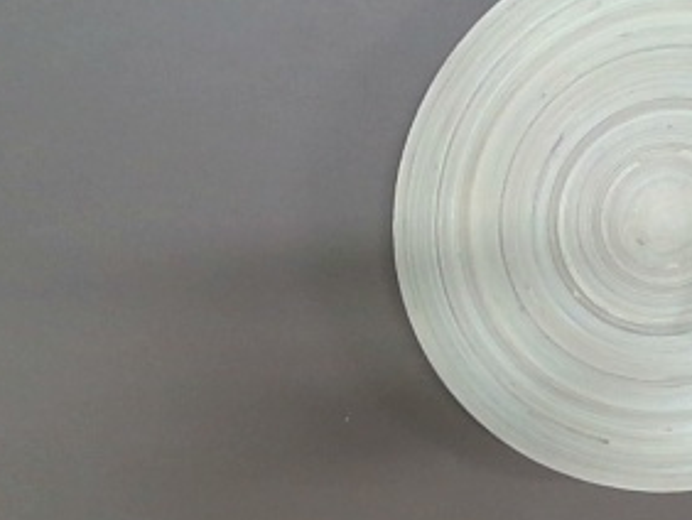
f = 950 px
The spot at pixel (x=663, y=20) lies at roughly 47.2 centimetres from the camera.
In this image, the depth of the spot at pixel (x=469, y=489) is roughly 56.2 centimetres.
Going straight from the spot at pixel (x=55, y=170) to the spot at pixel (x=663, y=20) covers 33.4 centimetres.
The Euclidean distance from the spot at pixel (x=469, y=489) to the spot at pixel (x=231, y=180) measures 22.8 centimetres.
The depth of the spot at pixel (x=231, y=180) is 53.3 centimetres.
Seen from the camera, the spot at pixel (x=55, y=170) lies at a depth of 53.9 centimetres.
